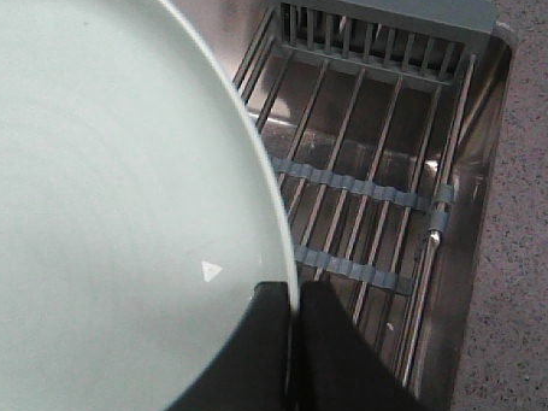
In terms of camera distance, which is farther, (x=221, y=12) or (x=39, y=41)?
(x=221, y=12)

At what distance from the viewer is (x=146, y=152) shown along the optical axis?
0.145 m

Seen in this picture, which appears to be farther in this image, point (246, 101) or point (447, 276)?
point (246, 101)

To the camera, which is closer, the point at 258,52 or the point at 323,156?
the point at 323,156

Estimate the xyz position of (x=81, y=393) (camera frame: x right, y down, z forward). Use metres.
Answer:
(-0.046, 0.045, 0.151)

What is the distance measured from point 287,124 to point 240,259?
14.50 inches

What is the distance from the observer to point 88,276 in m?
0.150

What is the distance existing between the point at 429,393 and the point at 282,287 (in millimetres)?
257

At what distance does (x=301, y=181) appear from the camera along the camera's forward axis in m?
0.463

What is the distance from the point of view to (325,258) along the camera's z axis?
16.54 inches

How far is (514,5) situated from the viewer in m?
0.472

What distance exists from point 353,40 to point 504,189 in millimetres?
201

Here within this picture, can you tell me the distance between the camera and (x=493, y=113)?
0.433 meters

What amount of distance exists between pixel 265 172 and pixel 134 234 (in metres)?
0.038

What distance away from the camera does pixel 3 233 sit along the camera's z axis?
157 millimetres

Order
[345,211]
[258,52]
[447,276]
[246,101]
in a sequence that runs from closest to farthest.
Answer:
[447,276]
[345,211]
[246,101]
[258,52]

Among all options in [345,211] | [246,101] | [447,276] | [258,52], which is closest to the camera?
[447,276]

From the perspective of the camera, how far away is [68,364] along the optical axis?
152mm

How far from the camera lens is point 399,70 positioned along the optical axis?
521mm

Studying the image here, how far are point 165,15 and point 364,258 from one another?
0.329m

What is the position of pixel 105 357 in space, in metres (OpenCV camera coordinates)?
(-0.040, 0.036, 0.149)

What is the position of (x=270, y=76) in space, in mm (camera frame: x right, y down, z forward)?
(-3, -114, 527)

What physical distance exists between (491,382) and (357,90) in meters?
0.273
